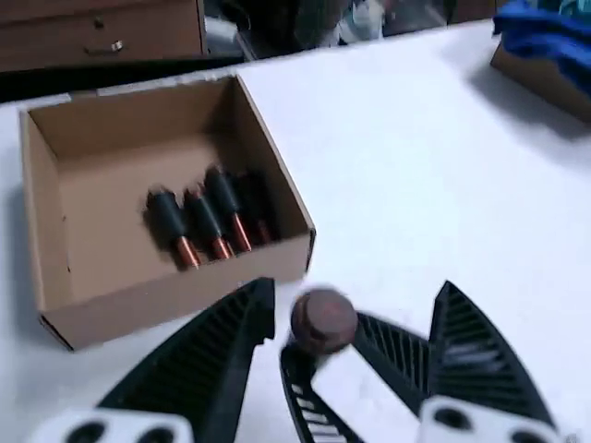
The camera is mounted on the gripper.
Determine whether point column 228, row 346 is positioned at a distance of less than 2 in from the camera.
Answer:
no
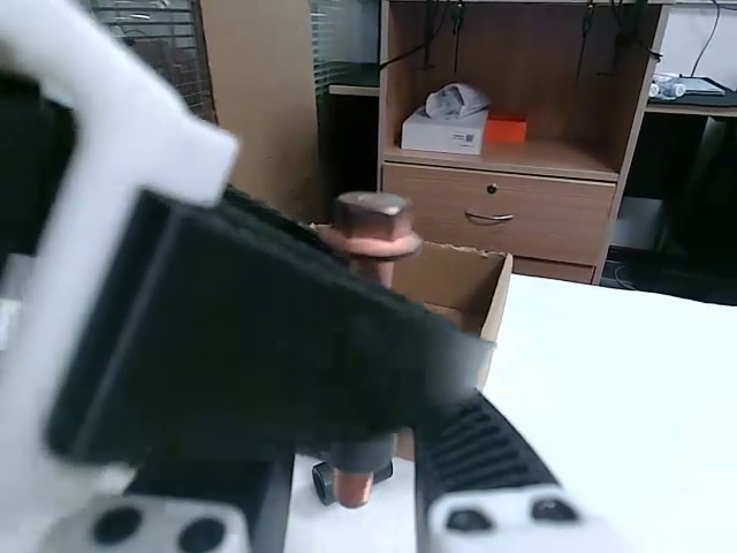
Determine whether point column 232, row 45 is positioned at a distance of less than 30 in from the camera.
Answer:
no
